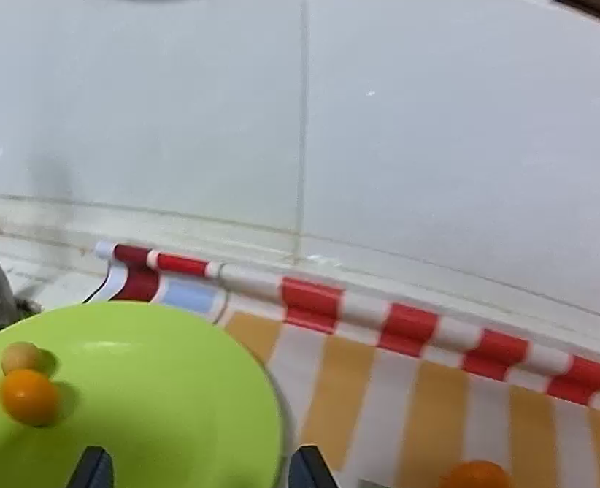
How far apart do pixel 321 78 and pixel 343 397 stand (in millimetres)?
195

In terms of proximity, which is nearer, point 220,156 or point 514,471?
point 514,471

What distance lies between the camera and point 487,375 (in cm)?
29.2

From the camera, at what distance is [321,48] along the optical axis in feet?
0.839

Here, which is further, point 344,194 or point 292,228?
point 292,228

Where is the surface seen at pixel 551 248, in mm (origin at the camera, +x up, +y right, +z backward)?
(6, 169, -267)

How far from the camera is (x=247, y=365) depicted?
25.6 centimetres

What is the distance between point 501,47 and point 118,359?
306 millimetres

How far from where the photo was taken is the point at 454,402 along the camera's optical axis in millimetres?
271

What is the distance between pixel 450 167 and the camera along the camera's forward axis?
26.8 cm

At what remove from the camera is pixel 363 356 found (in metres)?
0.301

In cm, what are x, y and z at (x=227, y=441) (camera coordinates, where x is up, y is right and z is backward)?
(-10.1, -3.5, -21.3)

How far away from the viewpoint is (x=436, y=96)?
0.251 m

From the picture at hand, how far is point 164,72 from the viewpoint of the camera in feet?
0.939

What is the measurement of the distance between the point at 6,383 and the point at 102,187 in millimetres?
188

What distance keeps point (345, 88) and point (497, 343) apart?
7.29 inches

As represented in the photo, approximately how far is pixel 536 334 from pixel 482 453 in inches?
3.62

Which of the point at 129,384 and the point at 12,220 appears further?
the point at 12,220

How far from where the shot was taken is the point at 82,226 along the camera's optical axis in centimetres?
35.9

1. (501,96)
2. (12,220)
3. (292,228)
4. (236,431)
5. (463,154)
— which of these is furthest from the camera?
(12,220)

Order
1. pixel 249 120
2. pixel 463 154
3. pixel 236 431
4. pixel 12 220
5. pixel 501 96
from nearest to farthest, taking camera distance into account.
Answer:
1. pixel 236 431
2. pixel 501 96
3. pixel 463 154
4. pixel 249 120
5. pixel 12 220

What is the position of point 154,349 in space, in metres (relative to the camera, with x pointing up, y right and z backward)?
(-0.067, -0.093, -0.272)

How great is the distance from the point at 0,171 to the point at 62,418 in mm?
276
